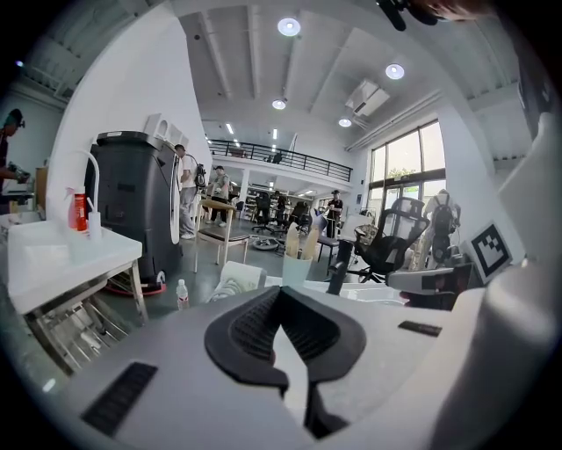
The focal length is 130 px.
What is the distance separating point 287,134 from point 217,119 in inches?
147.37

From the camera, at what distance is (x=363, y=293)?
1.309ft

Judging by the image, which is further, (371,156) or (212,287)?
(371,156)

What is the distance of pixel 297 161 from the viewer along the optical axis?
246.97 inches

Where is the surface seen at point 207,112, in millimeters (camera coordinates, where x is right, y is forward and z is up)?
(-3443, 4711, 5271)

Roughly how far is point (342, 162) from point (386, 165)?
2452 millimetres

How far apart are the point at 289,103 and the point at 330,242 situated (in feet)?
21.668

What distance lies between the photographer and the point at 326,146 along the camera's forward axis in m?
6.416

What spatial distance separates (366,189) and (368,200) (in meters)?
0.574

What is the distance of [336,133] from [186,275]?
8600 millimetres

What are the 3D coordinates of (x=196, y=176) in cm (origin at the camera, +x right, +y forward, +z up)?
(-133.4, 183.6, 74.5)

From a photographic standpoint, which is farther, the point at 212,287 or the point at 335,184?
the point at 335,184

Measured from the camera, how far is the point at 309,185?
6877 mm

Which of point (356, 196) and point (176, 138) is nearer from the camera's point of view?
point (176, 138)

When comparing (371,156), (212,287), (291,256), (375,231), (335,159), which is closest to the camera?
(291,256)

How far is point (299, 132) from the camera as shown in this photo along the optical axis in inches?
242.27

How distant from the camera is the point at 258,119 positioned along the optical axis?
5.604 metres

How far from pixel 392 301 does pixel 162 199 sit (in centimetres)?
135.9

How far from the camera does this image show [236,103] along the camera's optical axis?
4.644 metres

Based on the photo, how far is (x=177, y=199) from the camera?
96.6 cm

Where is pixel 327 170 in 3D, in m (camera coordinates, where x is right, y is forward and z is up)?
(2.481, 6.421, 2.767)

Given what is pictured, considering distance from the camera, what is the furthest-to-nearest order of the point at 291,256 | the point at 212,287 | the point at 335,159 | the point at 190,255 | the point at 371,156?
the point at 335,159, the point at 371,156, the point at 190,255, the point at 212,287, the point at 291,256

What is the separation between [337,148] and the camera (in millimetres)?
6498
